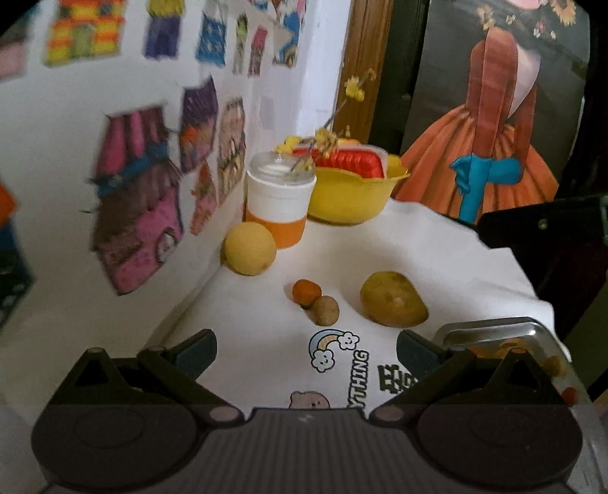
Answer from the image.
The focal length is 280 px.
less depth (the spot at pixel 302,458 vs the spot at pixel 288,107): The spot at pixel 302,458
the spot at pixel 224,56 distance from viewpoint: 178 millimetres
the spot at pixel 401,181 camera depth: 769 millimetres
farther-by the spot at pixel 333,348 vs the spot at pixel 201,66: 100 millimetres
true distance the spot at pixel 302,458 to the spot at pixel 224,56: 255 millimetres
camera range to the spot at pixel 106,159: 110 millimetres
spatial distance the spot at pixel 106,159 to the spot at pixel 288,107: 389 millimetres
